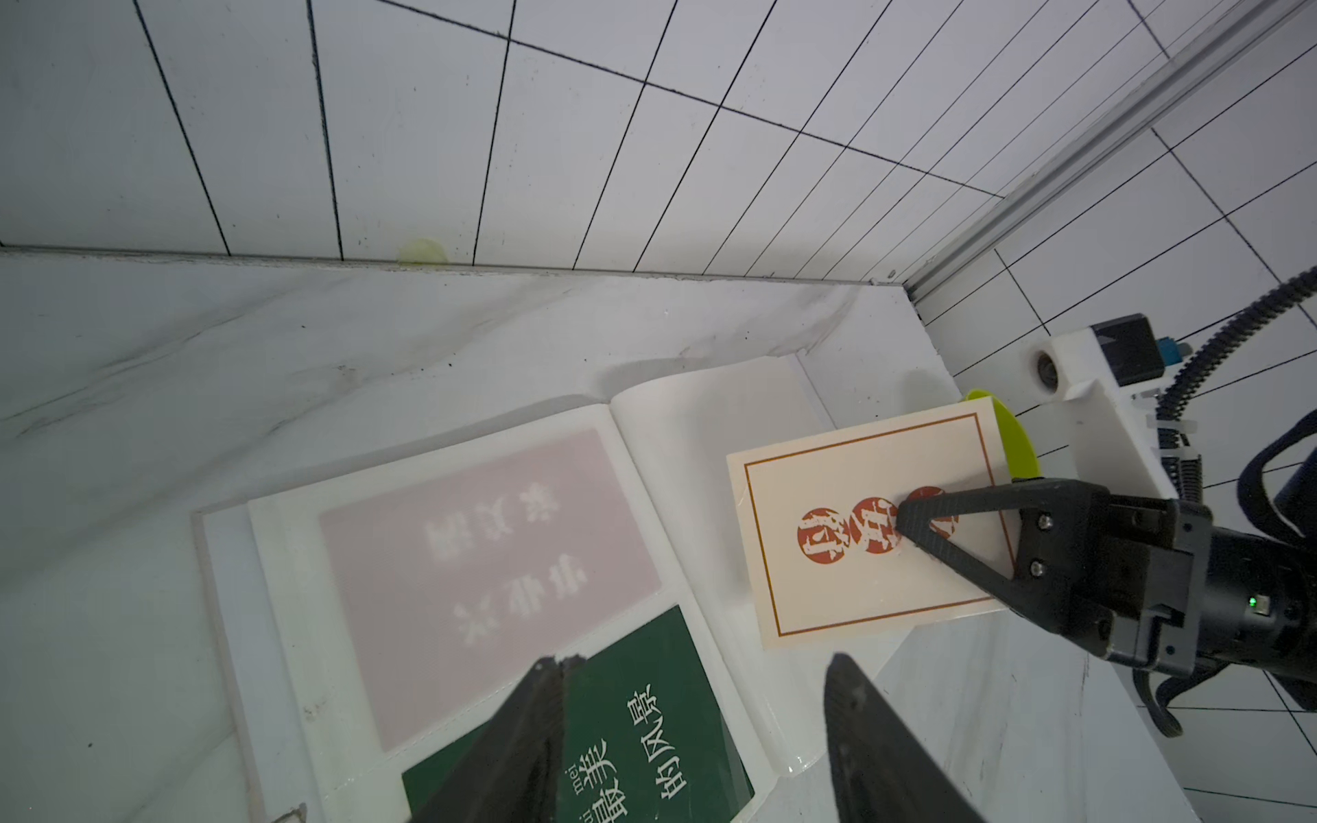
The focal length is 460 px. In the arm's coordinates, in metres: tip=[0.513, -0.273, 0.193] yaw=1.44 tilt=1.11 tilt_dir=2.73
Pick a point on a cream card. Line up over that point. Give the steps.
Cream card: at (839, 575)
Going straight down, the gripper lands at: (511, 702)
Gap right in the picture ≈ 0.140 m
Gap up in the picture ≈ 0.054 m
Picture right, in the arm's axes = (cos(yaw), sin(yaw)) = (cos(1.44), sin(1.44)) = (0.130, 0.991)
Picture up, in the arm's axes = (-sin(yaw), cos(yaw)) = (-0.991, 0.130)
Move = gap right * picture right + gap up * picture up = 0.140 * (0.130, 0.991) + 0.054 * (-0.991, 0.130) = (-0.035, 0.146) m
Goal = tip + move = (0.513, -0.273) + (-0.035, 0.146) = (0.478, -0.127) m
Length of the move = sqrt((-0.035)^2 + 0.146^2) = 0.150 m
Already lined up (within 0.02 m)? 0.150 >= 0.02, so no
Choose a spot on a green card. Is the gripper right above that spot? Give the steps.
Green card: at (651, 761)
Going straight down, the gripper lands at: (511, 702)
Gap right in the picture ≈ 0.074 m
Gap up in the picture ≈ -0.023 m
Picture right, in the arm's axes = (cos(yaw), sin(yaw)) = (cos(1.44), sin(1.44)) = (0.130, 0.991)
Picture up, in the arm's axes = (-sin(yaw), cos(yaw)) = (-0.991, 0.130)
Move = gap right * picture right + gap up * picture up = 0.074 * (0.130, 0.991) + (-0.023) * (-0.991, 0.130) = (0.032, 0.070) m
Goal = tip + move = (0.513, -0.273) + (0.032, 0.070) = (0.545, -0.203) m
Length of the move = sqrt(0.032^2 + 0.070^2) = 0.077 m
Lined up (within 0.02 m)? 0.077 >= 0.02, so no
